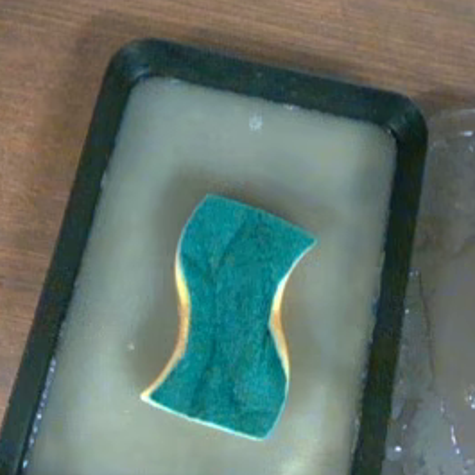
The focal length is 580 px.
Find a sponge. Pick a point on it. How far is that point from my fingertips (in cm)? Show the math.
Where the fingertips would meet: at (259, 395), depth: about 9.5 cm
Sponge: at (217, 386), depth: about 29.2 cm
Ahead = object depth - fingertip depth = 29.2 - 9.5 = 19.7 cm
Right of the fingertips: about -2.3 cm
Down from the fingertips: about 6.5 cm
Total distance = sqrt(ahead^2 + right^2 + down^2) = sqrt(19.7^2 + (-2.3)^2 + 6.5^2) = 20.9 cm
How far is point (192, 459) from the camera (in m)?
0.315
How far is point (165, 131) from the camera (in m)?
0.361
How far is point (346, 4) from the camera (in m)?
0.404
